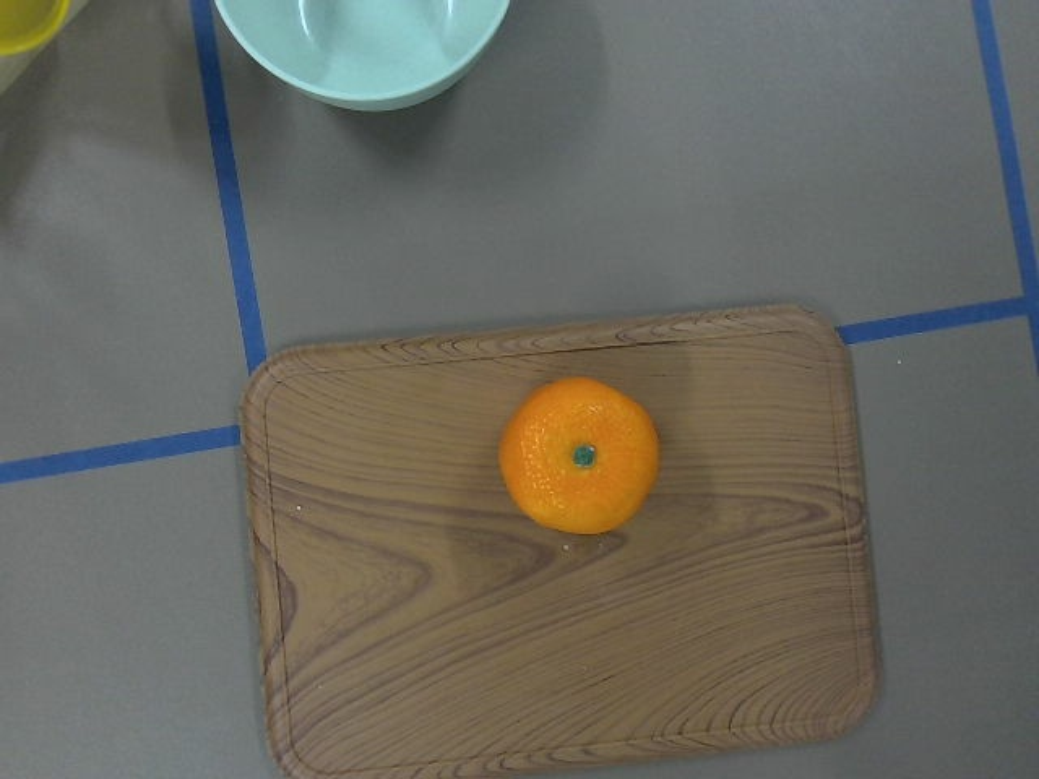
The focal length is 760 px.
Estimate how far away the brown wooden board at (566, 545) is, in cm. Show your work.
Physical size ~ 29.7 cm
Edges: (257, 573), (863, 520)
Size in pixels = sqrt((863 - 257)**2 + (573 - 520)**2) = 608 px
Depth = focal length * physical size / size in pixels = 760 * 29.7 / 608 = 37.1 cm
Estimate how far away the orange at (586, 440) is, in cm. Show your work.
Physical size ~ 6.5 cm
Edges: (541, 522), (616, 389)
Size in pixels = sqrt((616 - 541)**2 + (522 - 389)**2) = 153 px
Depth = focal length * physical size / size in pixels = 760 * 6.5 / 153 = 32.3 cm
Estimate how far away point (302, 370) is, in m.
0.36
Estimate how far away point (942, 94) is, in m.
0.40
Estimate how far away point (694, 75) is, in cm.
38.9
